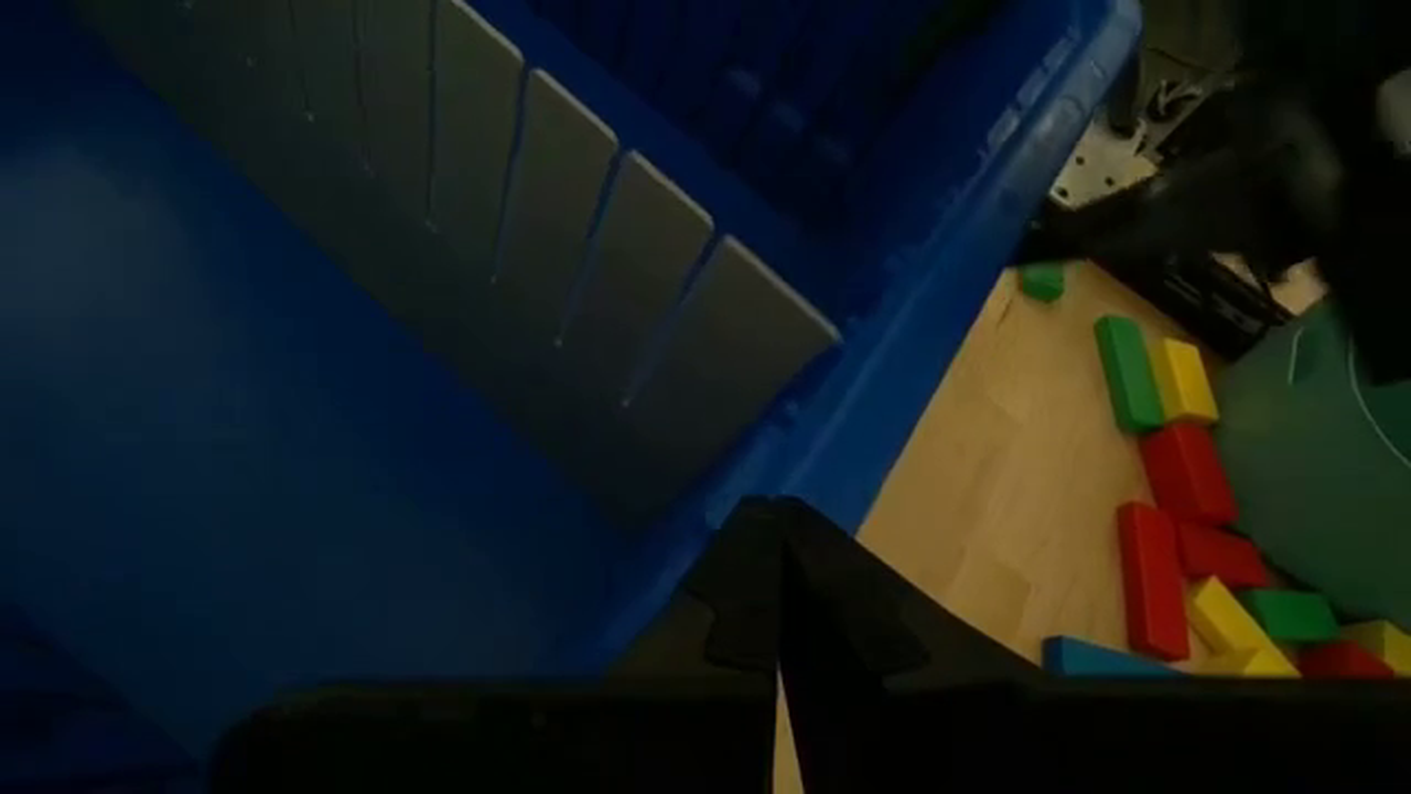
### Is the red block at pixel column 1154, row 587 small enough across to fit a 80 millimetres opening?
yep

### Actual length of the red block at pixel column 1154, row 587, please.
91 millimetres

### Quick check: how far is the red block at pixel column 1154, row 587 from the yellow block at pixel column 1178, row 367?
169 millimetres

